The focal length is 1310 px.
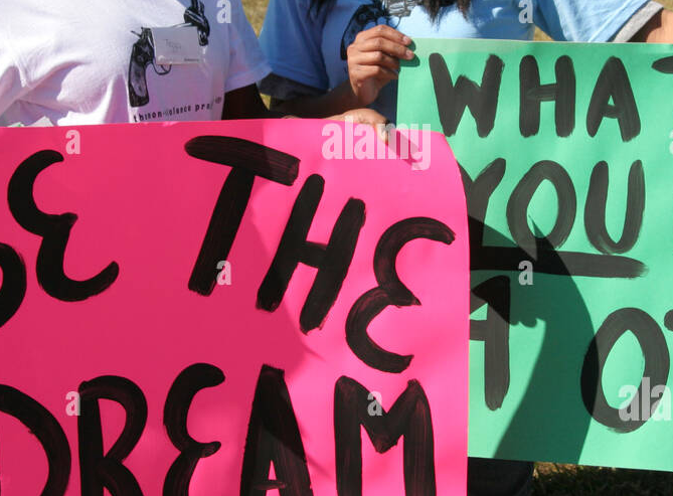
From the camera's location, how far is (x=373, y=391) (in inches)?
87.8

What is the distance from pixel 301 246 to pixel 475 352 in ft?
1.40

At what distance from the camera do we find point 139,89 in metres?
2.26

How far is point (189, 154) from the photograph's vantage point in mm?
2199

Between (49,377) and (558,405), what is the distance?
0.92 metres

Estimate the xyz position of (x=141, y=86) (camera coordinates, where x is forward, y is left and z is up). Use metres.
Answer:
(2.26, 0.34, 0.28)

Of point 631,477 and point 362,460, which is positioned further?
point 631,477

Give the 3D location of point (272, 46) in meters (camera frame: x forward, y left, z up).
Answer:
(2.63, 0.13, 0.41)

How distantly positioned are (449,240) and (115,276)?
56 centimetres

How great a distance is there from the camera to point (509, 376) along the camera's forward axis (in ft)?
7.96

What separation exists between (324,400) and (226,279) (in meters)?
0.27

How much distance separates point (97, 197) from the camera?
2187 millimetres

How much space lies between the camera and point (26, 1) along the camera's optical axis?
2.17 meters

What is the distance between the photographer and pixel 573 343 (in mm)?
2408

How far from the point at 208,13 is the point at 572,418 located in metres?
1.00

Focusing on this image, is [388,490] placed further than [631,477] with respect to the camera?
No

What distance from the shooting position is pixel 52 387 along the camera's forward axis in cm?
219

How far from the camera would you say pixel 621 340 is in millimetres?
2401

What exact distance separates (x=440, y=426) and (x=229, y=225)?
49cm

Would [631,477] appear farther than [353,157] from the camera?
Yes

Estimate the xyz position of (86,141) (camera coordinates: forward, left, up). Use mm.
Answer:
(2156, 412, 176)
